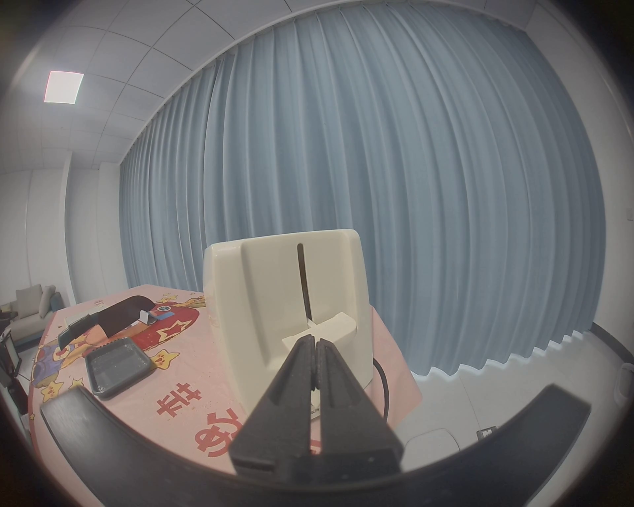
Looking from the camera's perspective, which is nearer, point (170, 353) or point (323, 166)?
point (170, 353)

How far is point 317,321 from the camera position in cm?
11.8

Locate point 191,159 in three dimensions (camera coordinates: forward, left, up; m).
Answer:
(1.157, 1.079, 0.805)

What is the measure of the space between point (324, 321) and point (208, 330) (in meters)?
0.284

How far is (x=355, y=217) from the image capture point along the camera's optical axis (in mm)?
848

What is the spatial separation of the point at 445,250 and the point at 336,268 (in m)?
0.872

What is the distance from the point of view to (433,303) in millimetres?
785

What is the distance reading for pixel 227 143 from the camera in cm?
101.7

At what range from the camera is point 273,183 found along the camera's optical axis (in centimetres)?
94.6

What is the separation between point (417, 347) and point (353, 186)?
3.268 feet

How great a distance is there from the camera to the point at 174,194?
1.284m

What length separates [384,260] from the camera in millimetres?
872

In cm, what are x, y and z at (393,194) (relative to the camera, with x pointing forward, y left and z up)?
(78.6, -38.3, 29.1)

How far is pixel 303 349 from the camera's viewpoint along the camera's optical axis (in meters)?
0.073

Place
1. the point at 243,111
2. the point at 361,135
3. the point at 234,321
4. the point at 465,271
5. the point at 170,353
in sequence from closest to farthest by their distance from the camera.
the point at 234,321
the point at 170,353
the point at 465,271
the point at 361,135
the point at 243,111

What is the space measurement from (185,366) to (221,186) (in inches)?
49.67

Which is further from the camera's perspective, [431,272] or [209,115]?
[209,115]

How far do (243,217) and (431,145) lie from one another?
121.3 centimetres

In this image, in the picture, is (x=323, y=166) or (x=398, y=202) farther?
(x=323, y=166)

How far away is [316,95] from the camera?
860 millimetres

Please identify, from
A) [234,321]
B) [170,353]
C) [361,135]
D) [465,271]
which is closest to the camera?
[234,321]

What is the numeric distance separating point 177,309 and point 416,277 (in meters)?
1.009

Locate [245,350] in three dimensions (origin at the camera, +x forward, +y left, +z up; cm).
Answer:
(9.1, 4.3, -5.9)
